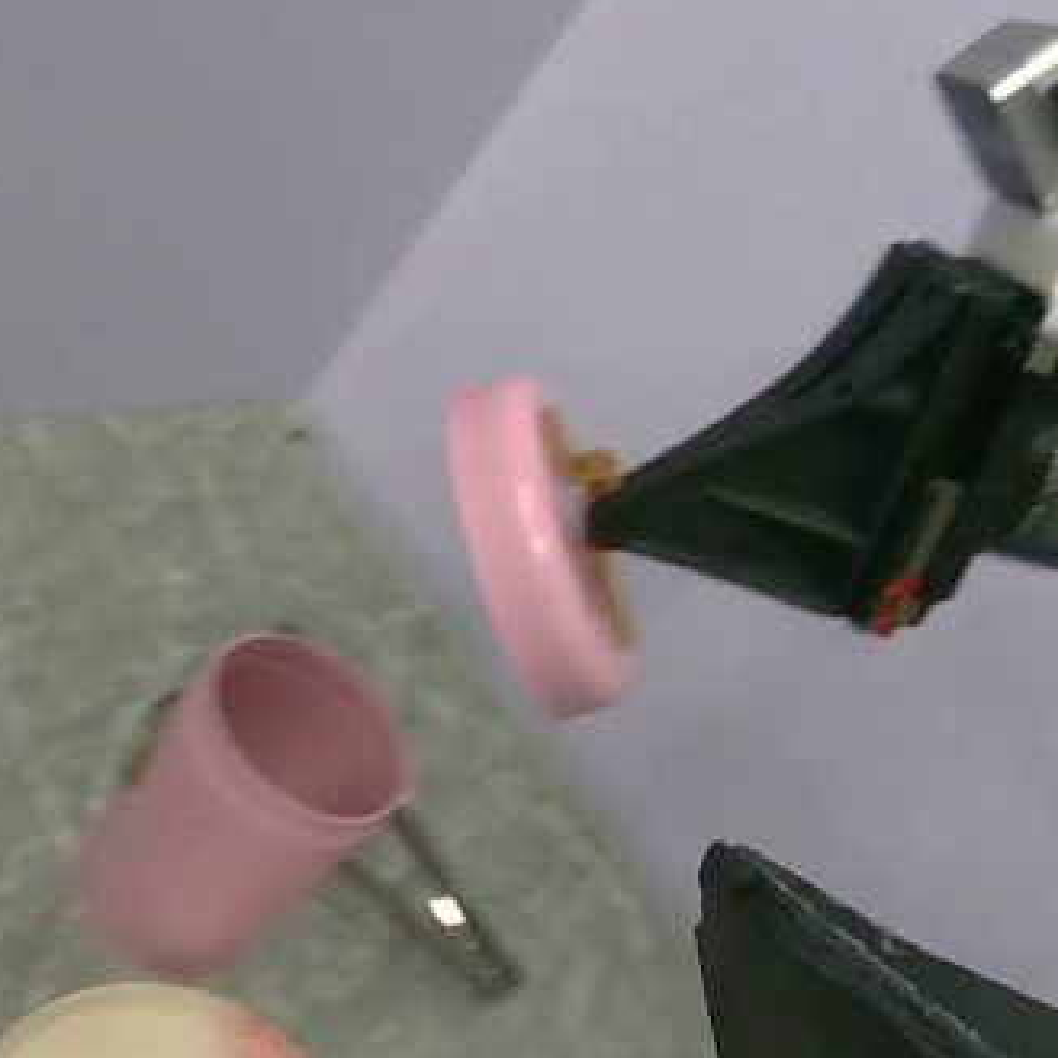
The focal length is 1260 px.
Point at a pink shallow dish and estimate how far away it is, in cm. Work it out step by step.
Position in the image: (522, 516)
Edges: (479, 388), (585, 712)
Size in the image = √((585 − 479)² + (712 − 388)²) = 341 px
Physical size ≈ 9.7 cm
Distance from the camera = focal length × physical size / size in the image = 1260 × 9.7 / 341 = 35.8 cm
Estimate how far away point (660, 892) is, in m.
0.92
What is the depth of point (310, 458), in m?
1.00
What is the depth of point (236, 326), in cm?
90.7
